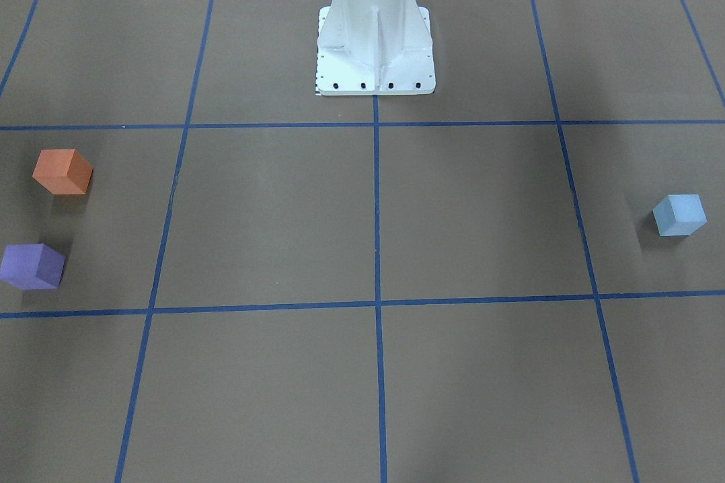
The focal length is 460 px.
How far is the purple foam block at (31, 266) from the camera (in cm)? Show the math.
Real size ≈ 7.8 cm
Edge pixels: (31, 244), (31, 288)
Size in the image = 288 - 244 = 44 px
Distance from the camera = focal length · real size / size in the image = 460 · 7.8 / 44 = 81.5 cm
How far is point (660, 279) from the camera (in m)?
0.879
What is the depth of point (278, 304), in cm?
82.2
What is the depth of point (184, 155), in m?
0.939
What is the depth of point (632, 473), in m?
0.732
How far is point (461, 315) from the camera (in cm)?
82.8
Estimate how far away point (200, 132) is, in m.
0.965
